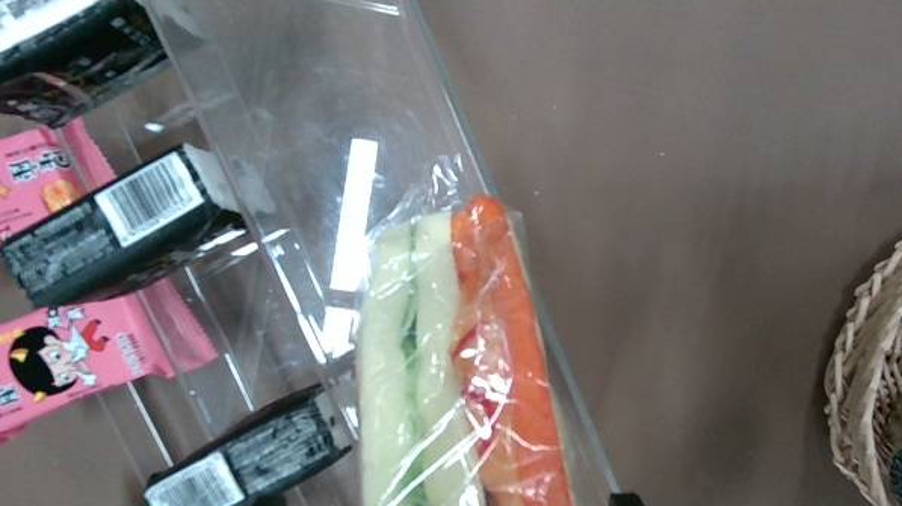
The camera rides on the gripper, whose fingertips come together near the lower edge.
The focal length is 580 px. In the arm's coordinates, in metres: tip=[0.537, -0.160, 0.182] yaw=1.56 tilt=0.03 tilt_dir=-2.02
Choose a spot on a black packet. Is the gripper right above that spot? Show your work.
Black packet: pixel (126, 234)
Spot straight below the gripper: (453, 502)
Offset right in the picture ≈ -0.112 m
Offset up in the picture ≈ 0.074 m
Picture right, in the arm's axes = (cos(yaw), sin(yaw)) = (cos(1.56), sin(1.56)) = (0.011, 1.000)
Picture up, in the arm's axes = (-sin(yaw), cos(yaw)) = (-1.000, 0.011)
Move = offset right × picture right + offset up × picture up = -0.112 × (0.011, 1.000) + 0.074 × (-1.000, 0.011) = (-0.075, -0.111) m
Target = tip + move = (0.537, -0.160) + (-0.075, -0.111) = (0.462, -0.271) m
Length of the move = √((-0.075)² + (-0.111)²) = 0.134 m
Lined up (within 0.02 m)? 0.134 ≥ 0.02, so no
